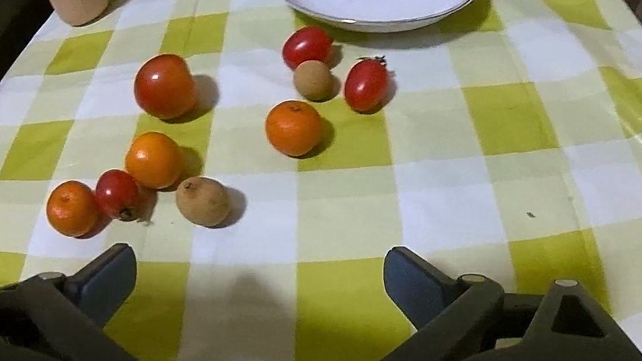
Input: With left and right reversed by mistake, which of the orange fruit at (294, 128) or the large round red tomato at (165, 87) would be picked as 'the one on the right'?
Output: the large round red tomato
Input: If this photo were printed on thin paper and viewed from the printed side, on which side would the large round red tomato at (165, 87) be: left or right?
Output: left
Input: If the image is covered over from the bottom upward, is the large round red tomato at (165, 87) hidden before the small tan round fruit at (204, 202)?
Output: no
